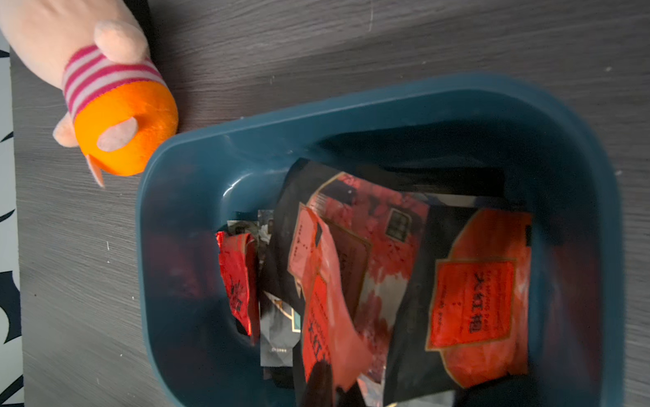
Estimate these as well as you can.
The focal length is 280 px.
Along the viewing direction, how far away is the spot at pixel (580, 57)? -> ~5.2 in.
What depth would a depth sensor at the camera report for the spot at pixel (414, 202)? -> ~4.7 in.
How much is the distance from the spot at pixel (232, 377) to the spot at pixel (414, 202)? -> ~6.8 in.
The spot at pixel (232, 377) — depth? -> ~7.7 in.
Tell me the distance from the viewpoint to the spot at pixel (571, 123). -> ~3.3 in.
